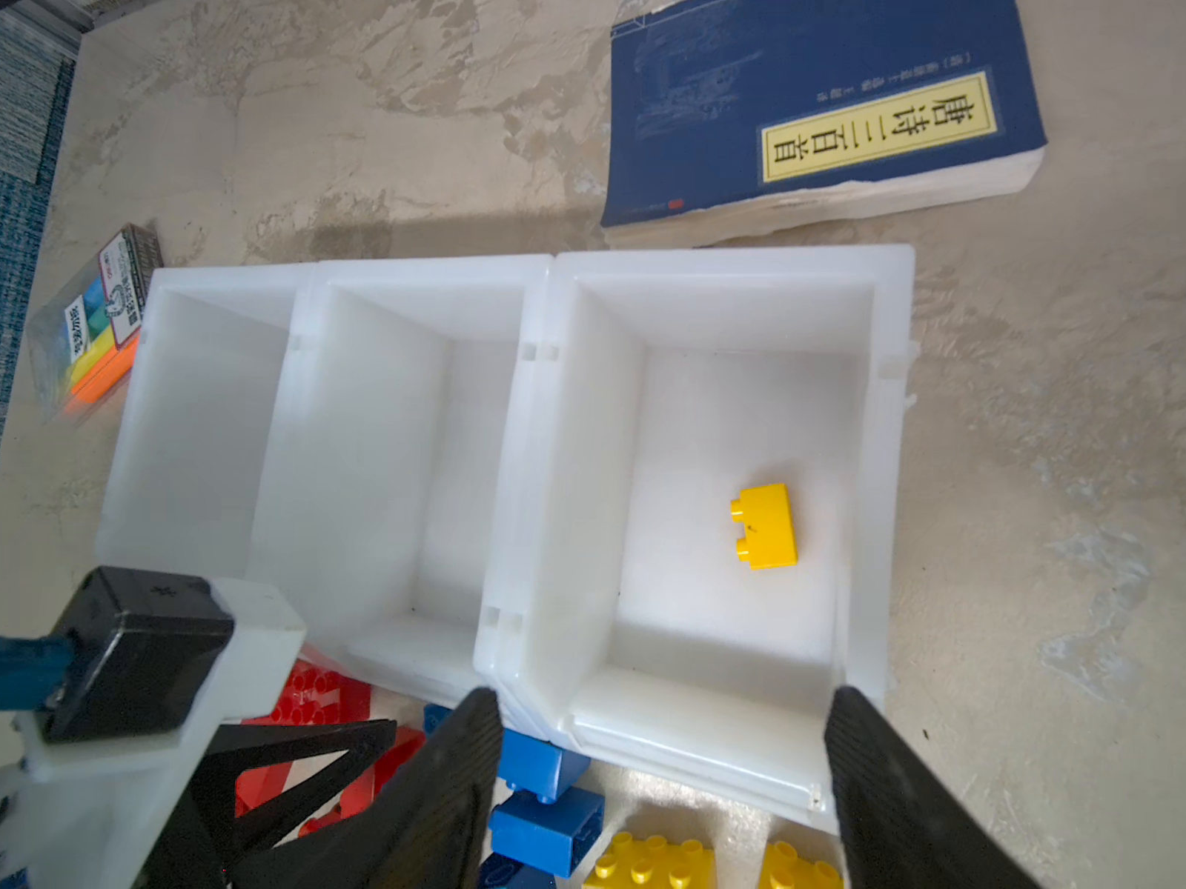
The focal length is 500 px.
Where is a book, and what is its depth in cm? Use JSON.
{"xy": [793, 112], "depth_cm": 23.2}
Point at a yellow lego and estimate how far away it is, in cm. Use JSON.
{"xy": [763, 504], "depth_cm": 21.3}
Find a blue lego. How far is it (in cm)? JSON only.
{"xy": [541, 835], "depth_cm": 20.9}
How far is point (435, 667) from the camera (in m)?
0.22
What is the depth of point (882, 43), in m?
0.23
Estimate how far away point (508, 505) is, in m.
0.18
